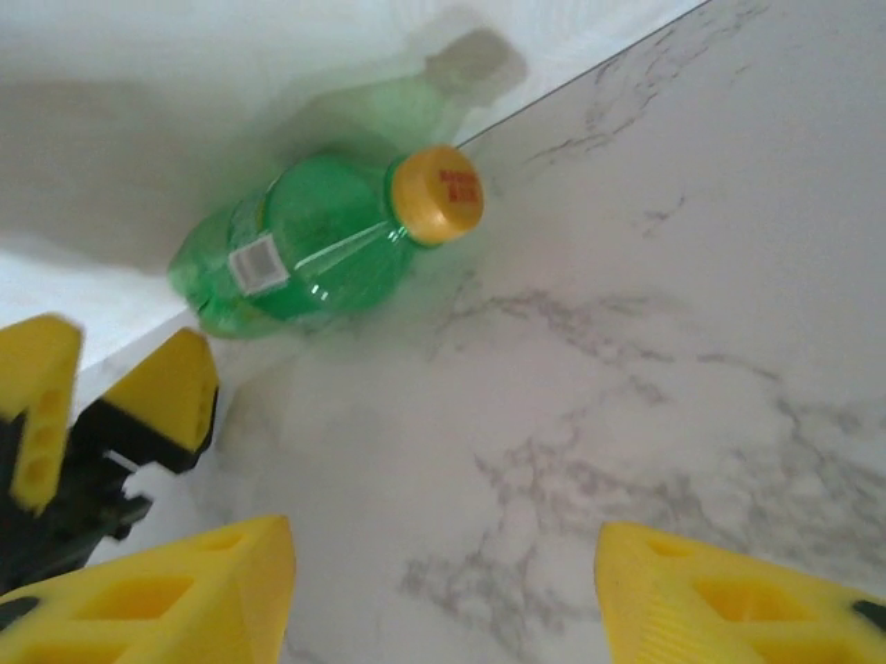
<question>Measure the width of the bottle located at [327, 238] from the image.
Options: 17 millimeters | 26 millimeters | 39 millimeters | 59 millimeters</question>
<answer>59 millimeters</answer>
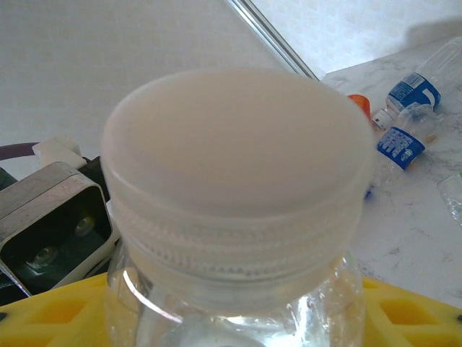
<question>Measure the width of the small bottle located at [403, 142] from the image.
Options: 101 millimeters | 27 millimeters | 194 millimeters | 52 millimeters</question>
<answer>52 millimeters</answer>
